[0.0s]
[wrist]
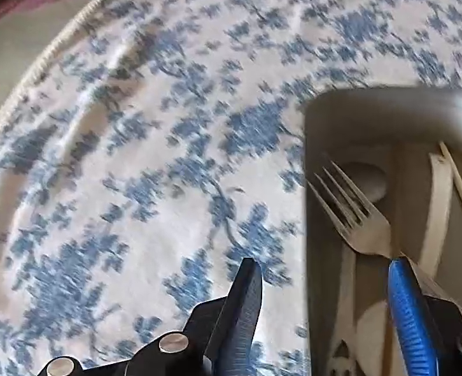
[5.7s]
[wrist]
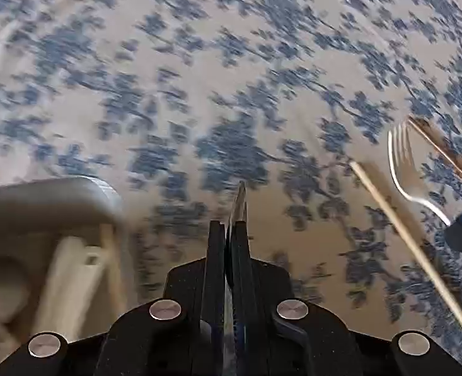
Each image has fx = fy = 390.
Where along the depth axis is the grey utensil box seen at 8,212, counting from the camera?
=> 20.1 cm
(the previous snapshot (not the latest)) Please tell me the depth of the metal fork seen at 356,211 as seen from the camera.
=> 22.0 cm
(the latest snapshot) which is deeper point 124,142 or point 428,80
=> point 428,80
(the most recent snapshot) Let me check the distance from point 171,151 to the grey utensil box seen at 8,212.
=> 12.1 cm
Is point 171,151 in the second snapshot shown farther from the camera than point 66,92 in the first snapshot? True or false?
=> false
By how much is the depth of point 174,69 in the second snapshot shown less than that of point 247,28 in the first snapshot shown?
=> 11.3 cm
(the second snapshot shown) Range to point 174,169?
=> 26.4 cm
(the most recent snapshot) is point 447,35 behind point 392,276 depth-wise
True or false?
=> true
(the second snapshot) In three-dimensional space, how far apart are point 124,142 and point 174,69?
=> 8.6 cm
